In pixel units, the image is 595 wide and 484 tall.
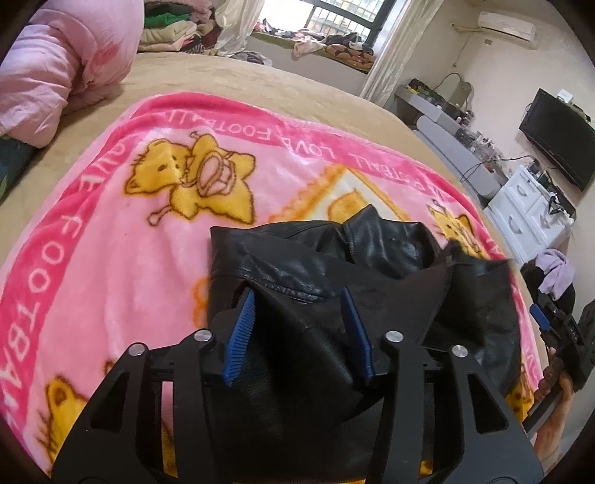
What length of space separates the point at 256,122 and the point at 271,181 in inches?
8.23

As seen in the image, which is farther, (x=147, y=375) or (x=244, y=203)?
(x=244, y=203)

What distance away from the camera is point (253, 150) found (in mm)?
378

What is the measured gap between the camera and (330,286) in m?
0.195

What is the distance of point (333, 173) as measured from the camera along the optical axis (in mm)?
412

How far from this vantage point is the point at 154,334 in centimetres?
14.9

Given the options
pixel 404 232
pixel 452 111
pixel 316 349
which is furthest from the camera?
pixel 452 111

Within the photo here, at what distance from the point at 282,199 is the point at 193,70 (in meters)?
0.901

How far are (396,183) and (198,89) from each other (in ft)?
2.136

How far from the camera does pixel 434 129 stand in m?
1.681

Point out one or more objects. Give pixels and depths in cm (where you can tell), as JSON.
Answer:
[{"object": "pink cartoon blanket", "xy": [122, 238], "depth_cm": 19.2}, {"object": "pink quilt", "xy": [55, 71]}, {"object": "TV", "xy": [558, 138]}, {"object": "dressing table", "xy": [447, 122], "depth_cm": 162.6}, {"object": "black leather jacket", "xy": [298, 283], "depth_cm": 18.5}, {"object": "tan bedsheet", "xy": [261, 81], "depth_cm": 81.3}]

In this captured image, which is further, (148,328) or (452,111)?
(452,111)

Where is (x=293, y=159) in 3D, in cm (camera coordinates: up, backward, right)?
(14.2, -40.2, -0.7)

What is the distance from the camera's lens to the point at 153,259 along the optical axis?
7.56 inches

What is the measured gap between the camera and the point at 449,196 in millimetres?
561

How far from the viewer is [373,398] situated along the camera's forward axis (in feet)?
0.221

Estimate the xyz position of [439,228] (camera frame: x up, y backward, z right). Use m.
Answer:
(0.019, -0.422, 0.305)

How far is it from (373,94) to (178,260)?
2743 mm
